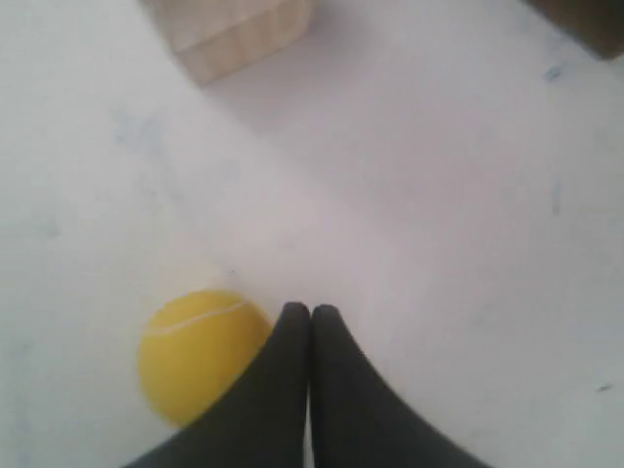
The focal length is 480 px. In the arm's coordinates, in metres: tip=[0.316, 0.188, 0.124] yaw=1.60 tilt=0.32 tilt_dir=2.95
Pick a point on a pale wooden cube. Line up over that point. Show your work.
Pale wooden cube: at (239, 33)
Where the gripper would land: (288, 268)
Offset right in the picture ≈ -0.021 m
Offset up in the picture ≈ 0.095 m
Picture right, in the arm's axes = (cos(yaw), sin(yaw)) = (cos(1.60), sin(1.60)) = (-0.029, 1.000)
Picture up, in the arm's axes = (-sin(yaw), cos(yaw)) = (-1.000, -0.029)
Move = offset right * picture right + offset up * picture up = -0.021 * (-0.029, 1.000) + 0.095 * (-1.000, -0.029) = (-0.094, -0.024) m
Goal = tip + move = (0.316, 0.188) + (-0.094, -0.024) = (0.222, 0.164) m
Length of the move = sqrt((-0.094)^2 + (-0.024)^2) = 0.097 m
Already lined up (within 0.02 m)? 0.097 >= 0.02, so no
